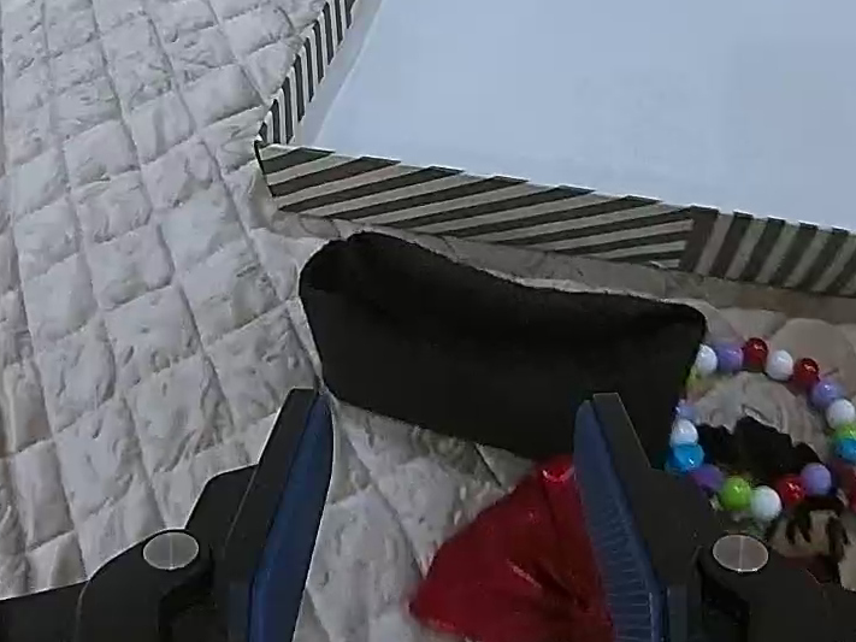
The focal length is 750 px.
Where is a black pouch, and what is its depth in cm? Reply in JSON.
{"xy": [496, 355], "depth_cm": 18.5}
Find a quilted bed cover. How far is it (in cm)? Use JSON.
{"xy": [3, 199], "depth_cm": 28.4}
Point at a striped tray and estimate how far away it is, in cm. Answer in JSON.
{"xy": [701, 241], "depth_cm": 22.6}
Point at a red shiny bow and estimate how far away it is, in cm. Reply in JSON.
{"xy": [556, 572], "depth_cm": 16.6}
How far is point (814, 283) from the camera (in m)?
0.230
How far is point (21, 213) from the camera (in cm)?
27.9
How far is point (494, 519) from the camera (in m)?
0.179
